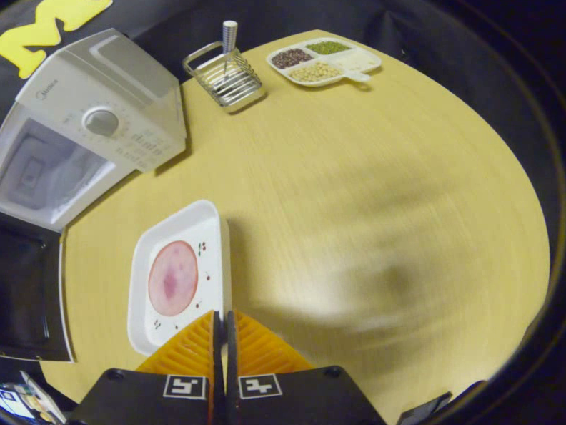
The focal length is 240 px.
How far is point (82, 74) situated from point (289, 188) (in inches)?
10.11

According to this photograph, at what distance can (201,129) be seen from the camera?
317 mm

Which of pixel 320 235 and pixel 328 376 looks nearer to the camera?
pixel 328 376

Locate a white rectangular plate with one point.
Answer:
(186,228)

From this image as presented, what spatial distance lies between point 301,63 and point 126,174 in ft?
1.172

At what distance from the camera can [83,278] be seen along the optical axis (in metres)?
0.270

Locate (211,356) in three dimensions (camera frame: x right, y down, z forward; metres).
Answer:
(-0.029, 0.078, 0.085)

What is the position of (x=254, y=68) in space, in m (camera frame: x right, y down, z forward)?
(-0.028, -0.306, 0.351)

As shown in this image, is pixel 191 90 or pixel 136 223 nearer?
pixel 136 223

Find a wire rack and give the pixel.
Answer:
[227, 74]

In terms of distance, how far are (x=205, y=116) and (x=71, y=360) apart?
592 millimetres

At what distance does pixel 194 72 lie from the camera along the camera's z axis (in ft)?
0.950

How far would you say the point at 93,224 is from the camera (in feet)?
1.027

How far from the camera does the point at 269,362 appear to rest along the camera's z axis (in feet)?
0.278

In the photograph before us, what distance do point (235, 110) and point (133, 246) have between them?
0.273 m

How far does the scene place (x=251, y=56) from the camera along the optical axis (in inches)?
14.96

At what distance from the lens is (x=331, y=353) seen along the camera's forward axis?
15.9cm

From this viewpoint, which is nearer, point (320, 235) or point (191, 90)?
point (320, 235)

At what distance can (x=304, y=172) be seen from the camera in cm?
23.9
